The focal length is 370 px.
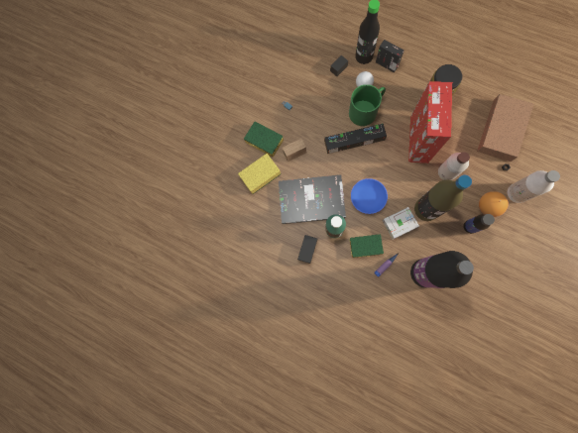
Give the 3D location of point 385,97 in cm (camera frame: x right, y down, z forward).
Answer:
(31.6, -39.0, 121.1)

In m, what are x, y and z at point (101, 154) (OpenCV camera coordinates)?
(-0.644, -0.214, 1.258)

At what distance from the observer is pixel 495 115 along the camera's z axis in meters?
1.125

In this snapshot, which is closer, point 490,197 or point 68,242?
point 490,197

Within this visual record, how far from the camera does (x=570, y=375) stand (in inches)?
39.78

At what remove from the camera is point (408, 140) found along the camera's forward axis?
3.862ft

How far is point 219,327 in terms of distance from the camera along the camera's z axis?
1114mm

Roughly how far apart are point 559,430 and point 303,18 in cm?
147.5

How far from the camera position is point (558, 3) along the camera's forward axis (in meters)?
1.224

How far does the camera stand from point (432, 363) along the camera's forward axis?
1045mm

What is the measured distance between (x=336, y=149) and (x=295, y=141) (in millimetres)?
131

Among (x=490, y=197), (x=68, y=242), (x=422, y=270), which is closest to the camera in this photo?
(x=422, y=270)

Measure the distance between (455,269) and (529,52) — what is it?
86.0 centimetres

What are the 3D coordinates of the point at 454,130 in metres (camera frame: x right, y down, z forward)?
(0.525, -0.273, 1.171)

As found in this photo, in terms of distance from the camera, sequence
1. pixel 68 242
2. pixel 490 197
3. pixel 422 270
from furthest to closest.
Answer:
pixel 68 242, pixel 490 197, pixel 422 270

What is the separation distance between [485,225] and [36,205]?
1418mm

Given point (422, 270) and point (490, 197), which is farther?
point (490, 197)

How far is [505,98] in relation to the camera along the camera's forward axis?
113.2 cm

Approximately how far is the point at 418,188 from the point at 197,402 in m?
0.933

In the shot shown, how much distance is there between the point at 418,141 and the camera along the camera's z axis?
1.049m

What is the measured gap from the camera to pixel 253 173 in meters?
1.159

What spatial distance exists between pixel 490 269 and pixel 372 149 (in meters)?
0.504
